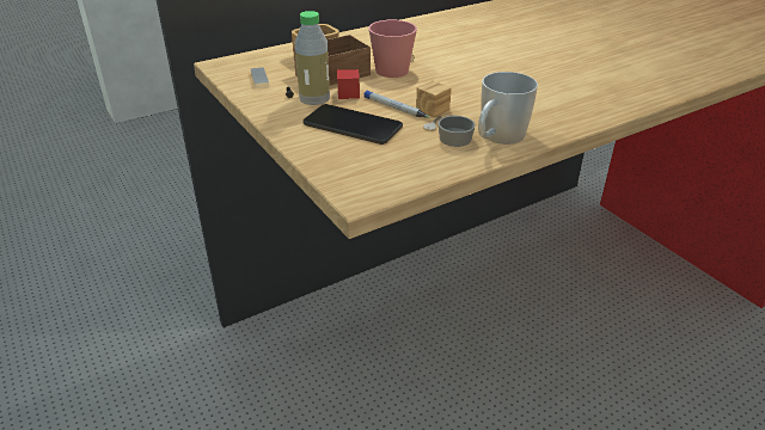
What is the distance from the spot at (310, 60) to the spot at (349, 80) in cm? 8 centimetres
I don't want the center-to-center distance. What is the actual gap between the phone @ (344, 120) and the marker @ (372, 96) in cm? 3 centimetres
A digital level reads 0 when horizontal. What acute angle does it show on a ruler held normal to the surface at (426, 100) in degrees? 0°
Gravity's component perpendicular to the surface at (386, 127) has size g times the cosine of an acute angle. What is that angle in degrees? 1°
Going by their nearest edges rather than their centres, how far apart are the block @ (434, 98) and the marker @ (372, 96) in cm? 1 centimetre
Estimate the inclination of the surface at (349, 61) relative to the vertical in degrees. 0°
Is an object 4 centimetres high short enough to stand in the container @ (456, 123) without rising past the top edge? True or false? false
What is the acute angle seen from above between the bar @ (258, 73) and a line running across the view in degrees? 74°
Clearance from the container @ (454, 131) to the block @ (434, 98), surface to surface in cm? 5 centimetres
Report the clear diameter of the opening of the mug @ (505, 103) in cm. 8 centimetres
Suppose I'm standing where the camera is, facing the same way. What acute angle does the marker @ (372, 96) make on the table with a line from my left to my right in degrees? 40°
